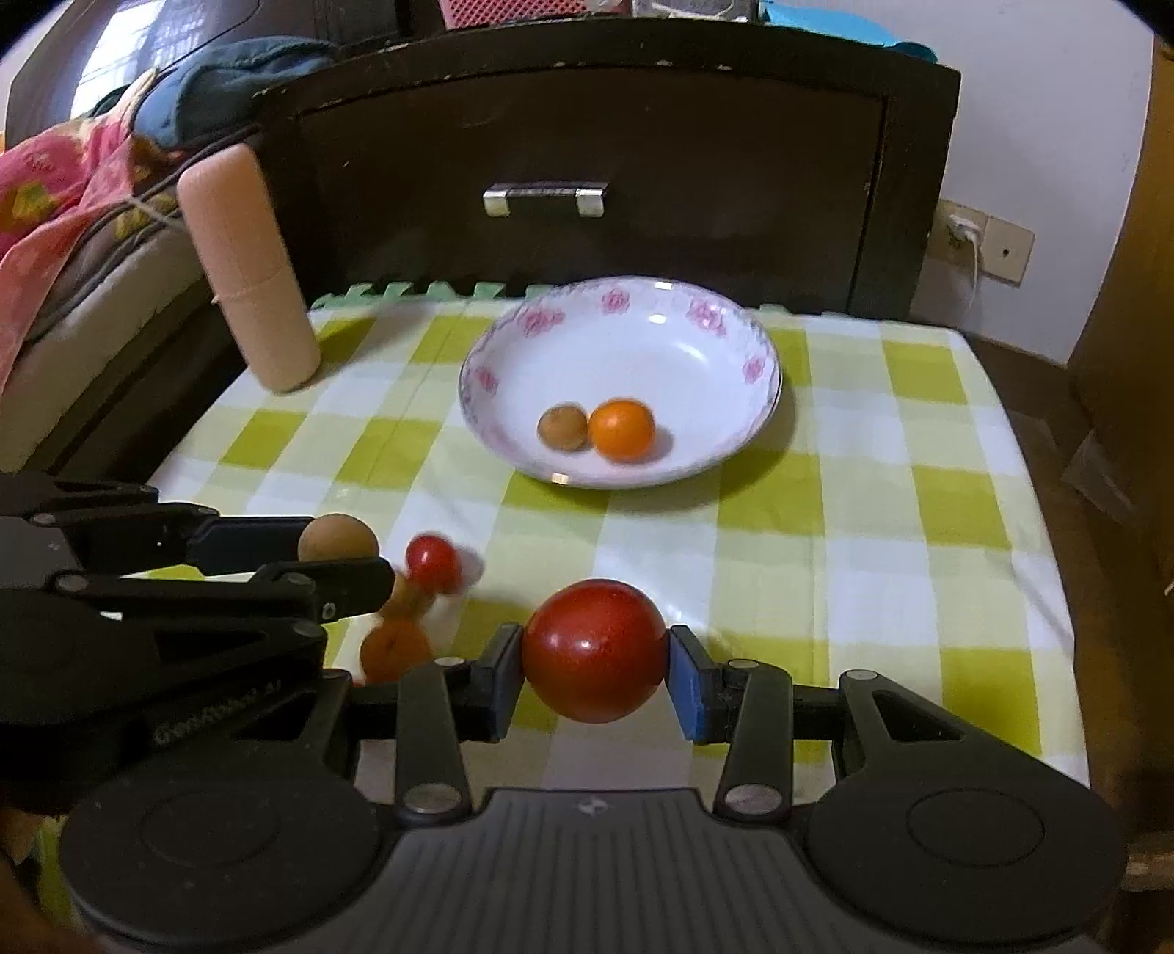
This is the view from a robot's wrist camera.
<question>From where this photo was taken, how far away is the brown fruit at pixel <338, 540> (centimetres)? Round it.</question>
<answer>about 17cm</answer>
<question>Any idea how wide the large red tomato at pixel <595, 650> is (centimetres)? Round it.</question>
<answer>about 4cm</answer>
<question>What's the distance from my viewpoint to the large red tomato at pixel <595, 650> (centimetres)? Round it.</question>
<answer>about 12cm</answer>
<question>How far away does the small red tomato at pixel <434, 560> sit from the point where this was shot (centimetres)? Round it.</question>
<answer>about 24cm</answer>
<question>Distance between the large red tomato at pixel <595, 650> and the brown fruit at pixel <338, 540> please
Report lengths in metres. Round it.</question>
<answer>about 0.10m</answer>
